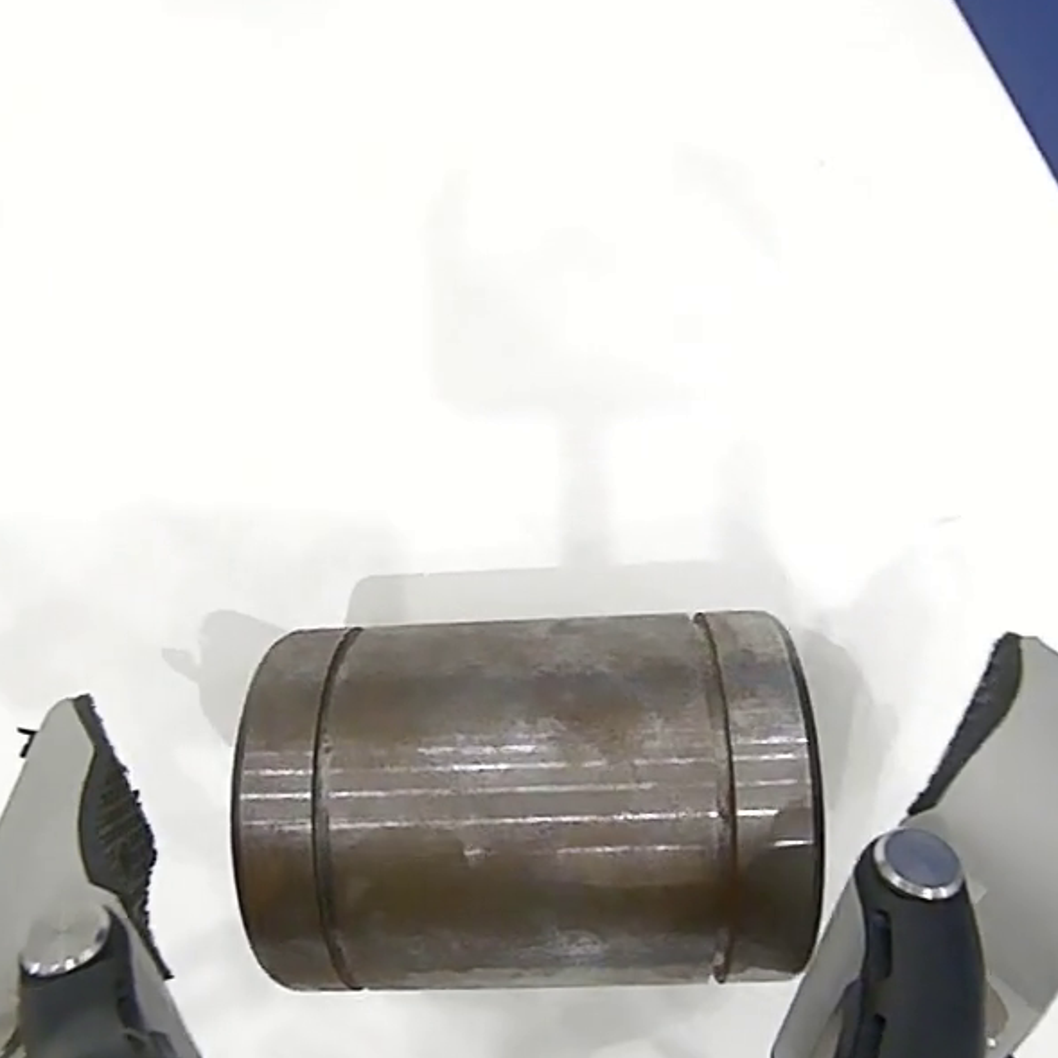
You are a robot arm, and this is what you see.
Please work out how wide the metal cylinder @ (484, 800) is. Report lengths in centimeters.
4.9 cm
